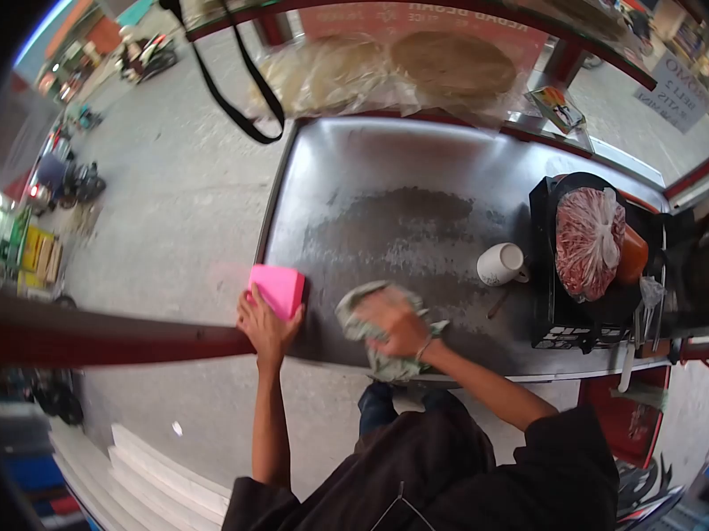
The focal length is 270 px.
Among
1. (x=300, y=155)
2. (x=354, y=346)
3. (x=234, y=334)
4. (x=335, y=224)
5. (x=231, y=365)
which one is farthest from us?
(x=231, y=365)

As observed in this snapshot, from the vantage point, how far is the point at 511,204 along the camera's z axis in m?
0.59

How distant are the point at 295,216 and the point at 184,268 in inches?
69.28

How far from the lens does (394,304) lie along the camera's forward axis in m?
0.54

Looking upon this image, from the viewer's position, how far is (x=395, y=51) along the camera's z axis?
355 mm

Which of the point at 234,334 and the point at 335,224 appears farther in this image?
the point at 335,224

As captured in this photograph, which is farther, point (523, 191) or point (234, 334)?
point (523, 191)

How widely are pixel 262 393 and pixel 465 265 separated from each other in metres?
0.49

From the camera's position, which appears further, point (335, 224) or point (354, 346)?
point (335, 224)

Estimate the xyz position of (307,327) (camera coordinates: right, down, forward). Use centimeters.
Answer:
(-10.3, 13.3, 57.5)

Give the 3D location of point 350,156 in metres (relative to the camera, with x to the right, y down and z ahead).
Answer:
(-0.014, -0.285, 0.672)

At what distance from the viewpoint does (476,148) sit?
0.63 metres

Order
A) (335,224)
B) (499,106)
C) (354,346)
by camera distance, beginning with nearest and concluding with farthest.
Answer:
(499,106) < (354,346) < (335,224)

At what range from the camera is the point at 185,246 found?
196.2 centimetres

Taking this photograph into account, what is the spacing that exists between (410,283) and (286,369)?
4.034 ft

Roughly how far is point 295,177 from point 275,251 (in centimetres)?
20.7

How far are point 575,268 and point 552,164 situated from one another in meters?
0.43

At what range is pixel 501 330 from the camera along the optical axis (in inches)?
20.68

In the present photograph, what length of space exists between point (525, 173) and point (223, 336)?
0.83 meters

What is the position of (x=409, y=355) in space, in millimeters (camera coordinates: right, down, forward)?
(110, 182, 520)

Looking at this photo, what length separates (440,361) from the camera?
1.501ft

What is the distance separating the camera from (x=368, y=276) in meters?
0.60

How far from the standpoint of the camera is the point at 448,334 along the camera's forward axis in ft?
1.79
